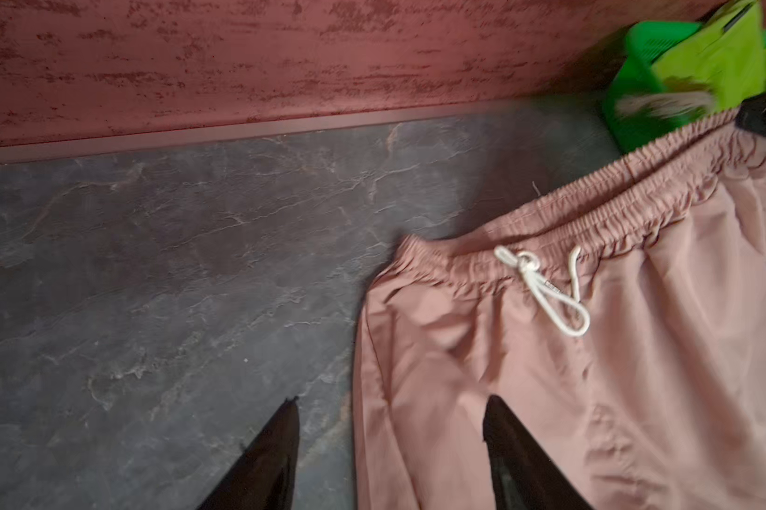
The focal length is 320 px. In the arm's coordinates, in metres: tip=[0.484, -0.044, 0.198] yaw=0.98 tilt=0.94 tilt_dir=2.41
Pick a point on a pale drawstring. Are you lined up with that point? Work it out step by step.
Pale drawstring: at (525, 262)
Where the gripper would land, going straight down: (347, 409)
Offset right in the picture ≈ 0.141 m
Offset up in the picture ≈ 0.103 m
Picture right, in the arm's axes = (cos(yaw), sin(yaw)) = (cos(0.98), sin(0.98)) = (0.557, 0.830)
Picture up, in the arm's axes = (-sin(yaw), cos(yaw)) = (-0.830, 0.557)
Move = offset right * picture right + offset up * picture up = 0.141 * (0.557, 0.830) + 0.103 * (-0.830, 0.557) = (-0.007, 0.174) m
Target = tip + move = (0.484, -0.044) + (-0.007, 0.174) = (0.477, 0.130) m
Distance to move = sqrt((-0.007)^2 + 0.174^2) = 0.174 m
Lined up (within 0.02 m)? 0.174 >= 0.02, so no
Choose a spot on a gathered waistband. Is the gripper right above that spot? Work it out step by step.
Gathered waistband: at (612, 205)
Where the gripper would land, going straight down: (347, 409)
Offset right in the picture ≈ 0.197 m
Offset up in the picture ≈ 0.135 m
Picture right, in the arm's axes = (cos(yaw), sin(yaw)) = (cos(0.98), sin(0.98)) = (0.557, 0.830)
Picture up, in the arm's axes = (-sin(yaw), cos(yaw)) = (-0.830, 0.557)
Move = offset right * picture right + offset up * picture up = 0.197 * (0.557, 0.830) + 0.135 * (-0.830, 0.557) = (-0.002, 0.239) m
Target = tip + move = (0.484, -0.044) + (-0.002, 0.239) = (0.482, 0.195) m
Distance to move = sqrt((-0.002)^2 + 0.239^2) = 0.239 m
Lined up (within 0.02 m)? 0.239 >= 0.02, so no
